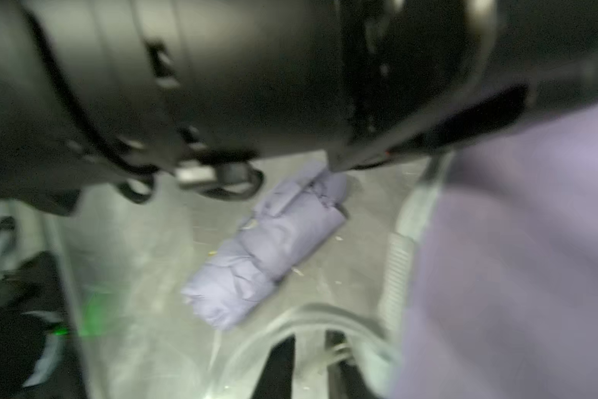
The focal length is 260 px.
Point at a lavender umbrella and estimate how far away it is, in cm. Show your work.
Location: (266, 249)
Endpoints: (248, 221), (293, 267)
Apparent size = sqrt((293 - 248)^2 + (267 - 221)^2) = 64 px
Real size ≈ 5.4 cm
Depth = focal length * real size / apparent size = 260 * 5.4 / 64 = 21.9 cm
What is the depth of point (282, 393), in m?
0.067
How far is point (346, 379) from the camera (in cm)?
6.9
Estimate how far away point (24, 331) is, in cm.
20.8
